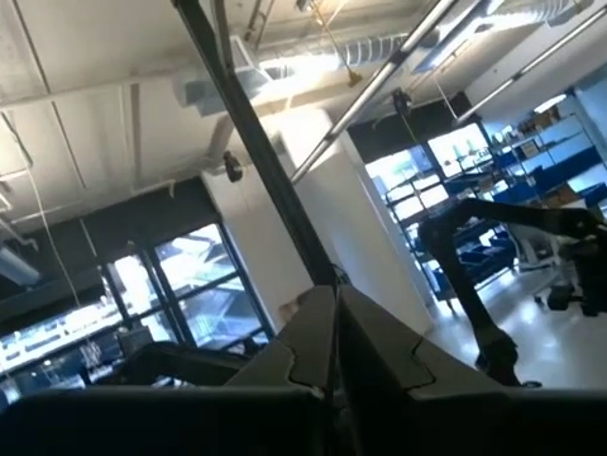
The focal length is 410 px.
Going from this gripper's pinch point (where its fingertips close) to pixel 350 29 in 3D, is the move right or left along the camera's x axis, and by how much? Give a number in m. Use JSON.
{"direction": "right", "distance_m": 0.408}

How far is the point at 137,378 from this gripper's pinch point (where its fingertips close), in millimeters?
536

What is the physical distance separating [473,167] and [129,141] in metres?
4.056

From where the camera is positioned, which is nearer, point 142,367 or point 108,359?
point 142,367

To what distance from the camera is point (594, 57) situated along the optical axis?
181.20 inches

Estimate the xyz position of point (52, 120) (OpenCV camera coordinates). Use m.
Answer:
(-1.852, -0.789, 3.001)

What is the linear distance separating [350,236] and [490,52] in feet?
9.437

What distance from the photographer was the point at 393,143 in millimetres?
5338

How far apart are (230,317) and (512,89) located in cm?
444.9

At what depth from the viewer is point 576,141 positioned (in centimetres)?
483.5

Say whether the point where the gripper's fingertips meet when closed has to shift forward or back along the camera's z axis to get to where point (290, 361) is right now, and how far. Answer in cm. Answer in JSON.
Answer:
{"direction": "back", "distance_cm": 4.5}

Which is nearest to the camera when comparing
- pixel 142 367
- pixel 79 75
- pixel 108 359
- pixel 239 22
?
pixel 142 367

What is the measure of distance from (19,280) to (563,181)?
580.7cm

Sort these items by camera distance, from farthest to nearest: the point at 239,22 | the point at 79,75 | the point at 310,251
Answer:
the point at 239,22 → the point at 79,75 → the point at 310,251

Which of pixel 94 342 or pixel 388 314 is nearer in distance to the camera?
pixel 388 314

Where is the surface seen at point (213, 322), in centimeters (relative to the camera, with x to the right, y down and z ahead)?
(-98.3, 102.5, 444.3)

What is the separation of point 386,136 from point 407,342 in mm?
5525

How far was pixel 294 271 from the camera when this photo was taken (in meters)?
4.549

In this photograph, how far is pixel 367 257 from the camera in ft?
15.151

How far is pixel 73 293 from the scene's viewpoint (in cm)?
408.0

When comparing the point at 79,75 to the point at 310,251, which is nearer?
the point at 310,251

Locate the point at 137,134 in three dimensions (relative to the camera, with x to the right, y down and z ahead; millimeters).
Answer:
(-1475, -824, 3628)

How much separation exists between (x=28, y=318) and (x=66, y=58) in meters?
2.610

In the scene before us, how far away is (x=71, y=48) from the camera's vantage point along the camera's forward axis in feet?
8.383

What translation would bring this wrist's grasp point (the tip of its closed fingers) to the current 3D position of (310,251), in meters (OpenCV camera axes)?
(0.002, 0.020, 0.599)

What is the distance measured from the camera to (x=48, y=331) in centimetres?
391.7

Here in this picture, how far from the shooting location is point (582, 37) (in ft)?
15.258
